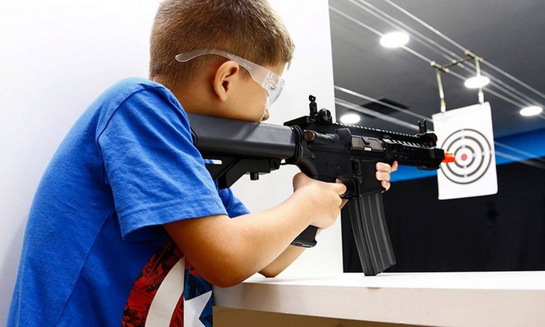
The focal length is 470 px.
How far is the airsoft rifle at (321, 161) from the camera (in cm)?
66.9
